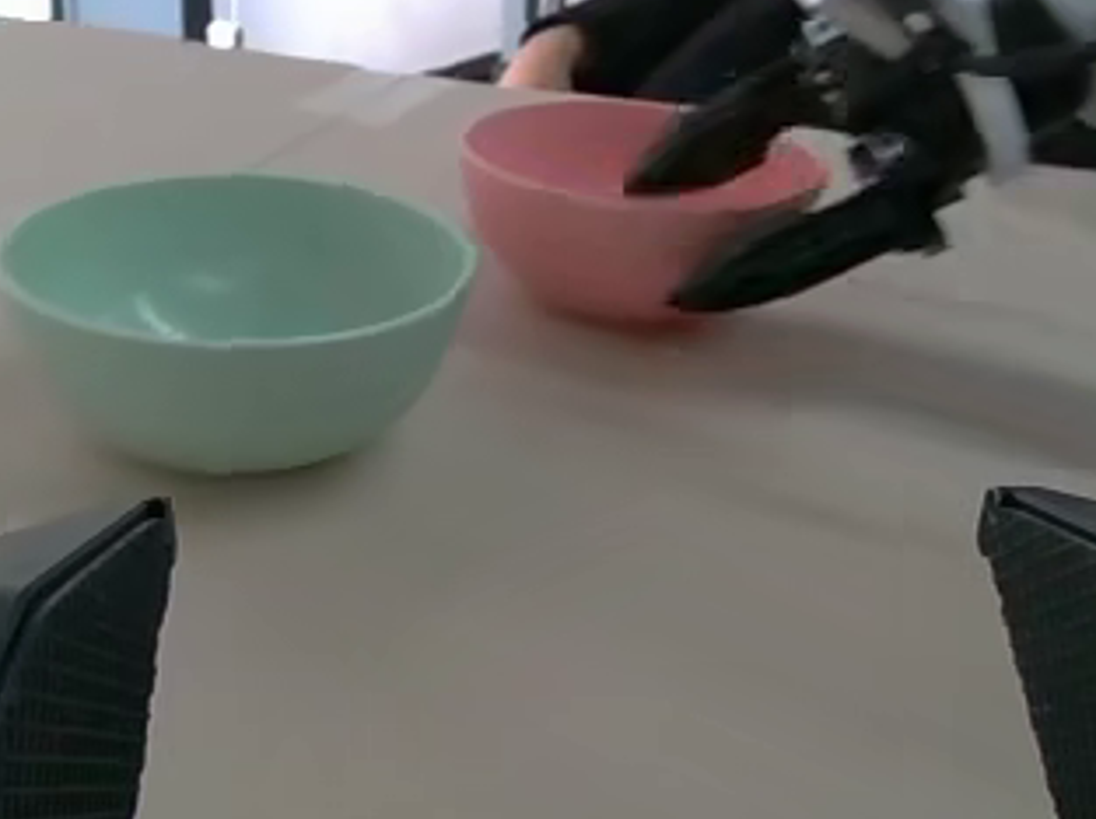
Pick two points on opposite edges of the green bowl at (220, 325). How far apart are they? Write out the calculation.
True size ≈ 11.6 cm
Edges: (15, 325), (456, 325)
Size in the image = 456 − 15 = 441 px
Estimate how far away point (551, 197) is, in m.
0.463
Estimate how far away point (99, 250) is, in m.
0.440
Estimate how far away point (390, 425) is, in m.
0.387
